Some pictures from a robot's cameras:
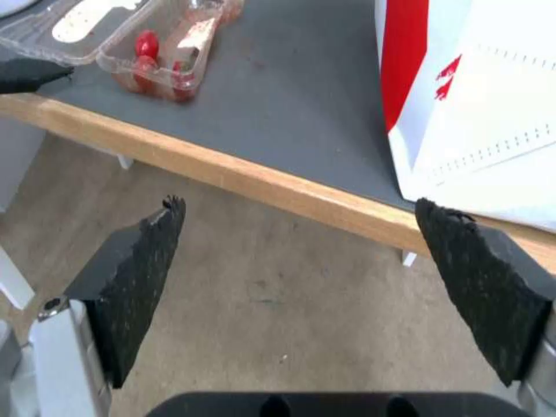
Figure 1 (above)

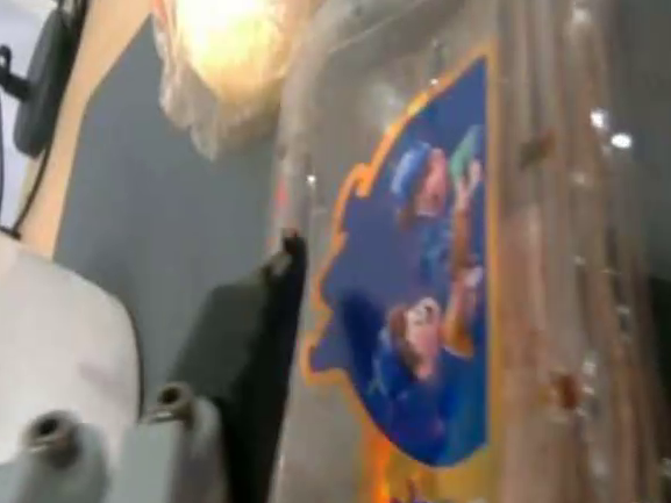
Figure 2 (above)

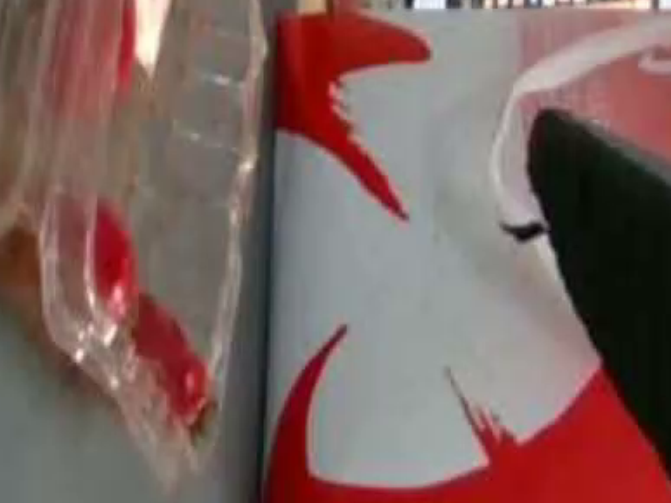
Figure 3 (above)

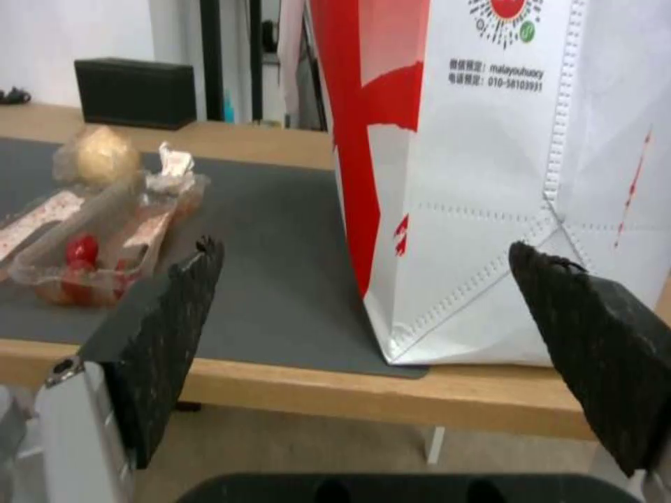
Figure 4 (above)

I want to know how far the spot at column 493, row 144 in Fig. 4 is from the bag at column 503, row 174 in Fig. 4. About 0.017 m.
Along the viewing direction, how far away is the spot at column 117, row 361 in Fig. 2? About 0.308 m.
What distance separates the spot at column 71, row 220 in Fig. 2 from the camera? About 0.515 m.
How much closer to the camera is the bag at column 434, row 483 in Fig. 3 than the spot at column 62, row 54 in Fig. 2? 0.366 m.
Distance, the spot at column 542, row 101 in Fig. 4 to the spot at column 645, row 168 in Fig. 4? About 0.078 m.
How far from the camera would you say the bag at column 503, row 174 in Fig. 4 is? About 0.219 m.
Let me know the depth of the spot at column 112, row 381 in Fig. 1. About 0.077 m.
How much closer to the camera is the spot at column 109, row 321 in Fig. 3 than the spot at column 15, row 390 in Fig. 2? 0.100 m.
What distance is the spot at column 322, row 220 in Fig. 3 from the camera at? About 0.429 m.
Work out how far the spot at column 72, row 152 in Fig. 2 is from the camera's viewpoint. About 0.593 m.
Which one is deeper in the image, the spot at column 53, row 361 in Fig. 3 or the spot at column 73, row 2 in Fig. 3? The spot at column 53, row 361 in Fig. 3.
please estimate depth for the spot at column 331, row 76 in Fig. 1 About 0.340 m.
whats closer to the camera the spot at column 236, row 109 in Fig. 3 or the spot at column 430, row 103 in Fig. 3 The spot at column 236, row 109 in Fig. 3.
